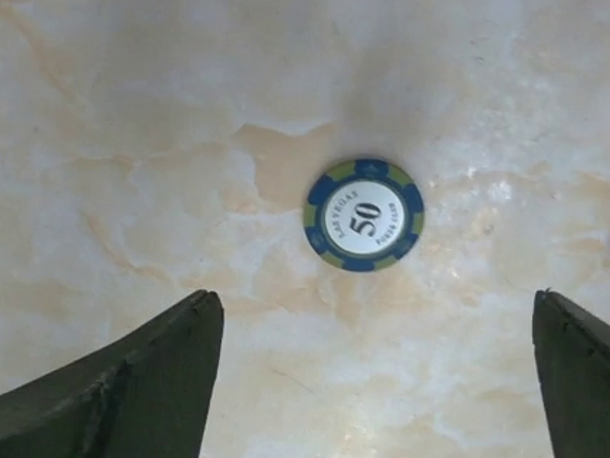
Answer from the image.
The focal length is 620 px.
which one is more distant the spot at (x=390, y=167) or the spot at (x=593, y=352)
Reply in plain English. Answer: Of the spot at (x=390, y=167) and the spot at (x=593, y=352), the one farther from the camera is the spot at (x=390, y=167).
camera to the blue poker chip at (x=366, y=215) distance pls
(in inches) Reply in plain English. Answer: Along the camera's viewing axis, the blue poker chip at (x=366, y=215) is 8.0 inches out.
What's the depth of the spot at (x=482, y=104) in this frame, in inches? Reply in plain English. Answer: The spot at (x=482, y=104) lies at roughly 7.4 inches from the camera.
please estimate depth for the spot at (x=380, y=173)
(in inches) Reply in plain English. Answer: Seen from the camera, the spot at (x=380, y=173) lies at a depth of 7.8 inches.
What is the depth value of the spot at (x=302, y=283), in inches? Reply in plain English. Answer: The depth at the spot at (x=302, y=283) is 8.5 inches.
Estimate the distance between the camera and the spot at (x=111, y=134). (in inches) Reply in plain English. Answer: The z-distance from the camera to the spot at (x=111, y=134) is 7.6 inches.
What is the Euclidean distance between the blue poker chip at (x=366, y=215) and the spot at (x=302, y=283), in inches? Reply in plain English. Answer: Taking depth into account, the blue poker chip at (x=366, y=215) and the spot at (x=302, y=283) are 1.3 inches apart.
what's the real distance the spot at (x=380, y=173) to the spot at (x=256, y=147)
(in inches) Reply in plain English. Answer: The real-world distance between the spot at (x=380, y=173) and the spot at (x=256, y=147) is approximately 1.6 inches.
